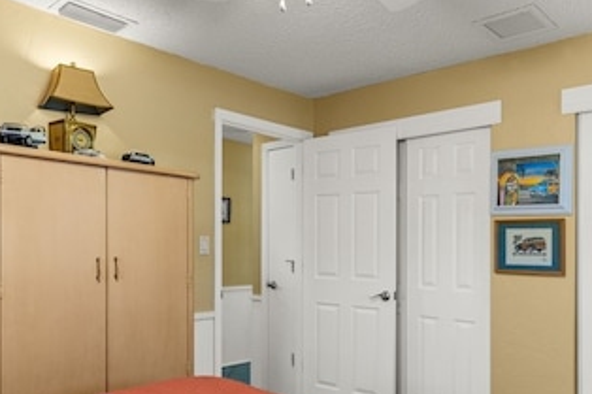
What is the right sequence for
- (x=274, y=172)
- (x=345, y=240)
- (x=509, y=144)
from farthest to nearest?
(x=274, y=172), (x=345, y=240), (x=509, y=144)

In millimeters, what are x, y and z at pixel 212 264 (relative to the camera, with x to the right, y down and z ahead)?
(-518, 440, 3376)

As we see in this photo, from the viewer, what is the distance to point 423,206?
3.48 m

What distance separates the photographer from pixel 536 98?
2999 millimetres

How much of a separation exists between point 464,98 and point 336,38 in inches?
35.5

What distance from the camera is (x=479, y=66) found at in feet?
10.7

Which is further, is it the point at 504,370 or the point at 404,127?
the point at 404,127

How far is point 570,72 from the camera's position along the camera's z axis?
9.44 feet

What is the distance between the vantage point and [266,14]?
2.75 m

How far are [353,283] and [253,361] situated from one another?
1514 mm

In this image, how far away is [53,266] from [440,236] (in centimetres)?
221

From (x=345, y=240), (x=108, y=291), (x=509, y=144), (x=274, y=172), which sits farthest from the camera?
(x=274, y=172)

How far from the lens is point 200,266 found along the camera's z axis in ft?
10.9

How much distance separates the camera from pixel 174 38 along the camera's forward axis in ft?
10.2

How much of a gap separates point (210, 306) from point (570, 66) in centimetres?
248

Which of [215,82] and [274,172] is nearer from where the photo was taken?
[215,82]

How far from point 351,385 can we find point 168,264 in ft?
5.39

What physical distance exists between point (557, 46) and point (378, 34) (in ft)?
3.24

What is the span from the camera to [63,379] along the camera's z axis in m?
2.33

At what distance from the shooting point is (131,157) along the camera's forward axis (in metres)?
2.80

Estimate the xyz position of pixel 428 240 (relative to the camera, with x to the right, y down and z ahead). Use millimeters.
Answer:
(877, 293, 3428)

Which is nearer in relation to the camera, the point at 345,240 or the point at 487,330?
the point at 487,330

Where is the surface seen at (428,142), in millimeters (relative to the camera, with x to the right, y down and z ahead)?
(876, -342, 3493)
